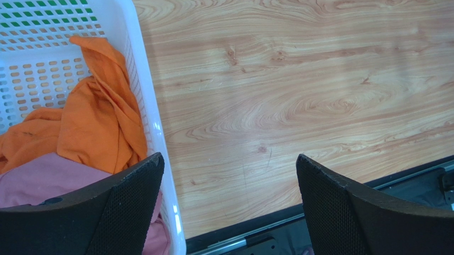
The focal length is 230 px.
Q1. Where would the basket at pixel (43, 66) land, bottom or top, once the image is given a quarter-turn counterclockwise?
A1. Bottom.

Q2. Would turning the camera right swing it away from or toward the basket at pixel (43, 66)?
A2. Away from.

